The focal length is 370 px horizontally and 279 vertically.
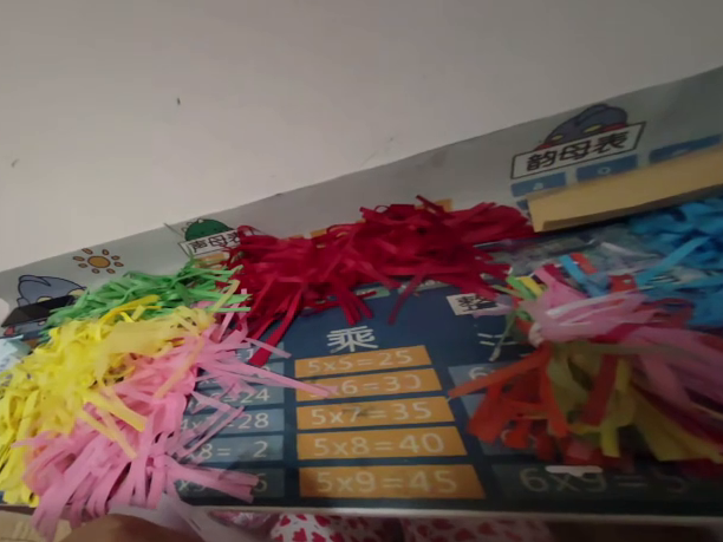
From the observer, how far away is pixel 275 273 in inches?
19.99

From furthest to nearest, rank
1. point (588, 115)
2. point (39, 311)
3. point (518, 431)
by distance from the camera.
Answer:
point (39, 311) → point (588, 115) → point (518, 431)

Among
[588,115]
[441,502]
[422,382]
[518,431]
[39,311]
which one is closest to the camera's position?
[441,502]

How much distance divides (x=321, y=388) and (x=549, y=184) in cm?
47.0

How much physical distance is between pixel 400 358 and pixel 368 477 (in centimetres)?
15.9

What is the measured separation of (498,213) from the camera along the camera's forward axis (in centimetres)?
60.5

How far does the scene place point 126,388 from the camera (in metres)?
0.352

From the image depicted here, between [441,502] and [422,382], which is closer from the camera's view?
[441,502]

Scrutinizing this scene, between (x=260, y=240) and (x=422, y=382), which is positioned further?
(x=260, y=240)

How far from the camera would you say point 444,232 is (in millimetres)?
564

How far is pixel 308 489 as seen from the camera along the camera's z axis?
0.281 meters

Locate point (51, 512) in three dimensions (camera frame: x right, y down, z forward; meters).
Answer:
(-0.297, 0.318, 0.248)

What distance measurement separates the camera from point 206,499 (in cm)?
26.7

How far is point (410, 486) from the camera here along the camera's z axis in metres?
0.285

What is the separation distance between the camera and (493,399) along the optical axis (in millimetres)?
337

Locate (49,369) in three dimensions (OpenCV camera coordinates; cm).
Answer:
(-42.5, 17.3, 39.9)

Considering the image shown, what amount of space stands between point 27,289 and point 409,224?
2.400 ft

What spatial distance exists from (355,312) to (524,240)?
0.761ft

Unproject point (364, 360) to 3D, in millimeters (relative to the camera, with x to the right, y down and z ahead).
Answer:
(5, 128, 407)

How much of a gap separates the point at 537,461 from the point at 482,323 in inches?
6.91

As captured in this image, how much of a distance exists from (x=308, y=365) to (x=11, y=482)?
15.13 inches

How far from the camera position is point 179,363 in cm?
39.2

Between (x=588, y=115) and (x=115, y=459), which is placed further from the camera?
(x=588, y=115)
